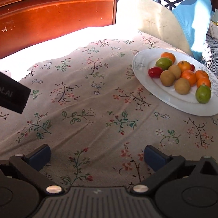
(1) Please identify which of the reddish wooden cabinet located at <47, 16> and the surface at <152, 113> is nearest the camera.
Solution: The surface at <152, 113>, it seems.
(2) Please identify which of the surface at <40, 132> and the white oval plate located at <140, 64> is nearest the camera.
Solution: The surface at <40, 132>, it seems.
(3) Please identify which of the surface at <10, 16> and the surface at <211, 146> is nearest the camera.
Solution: The surface at <211, 146>, it seems.
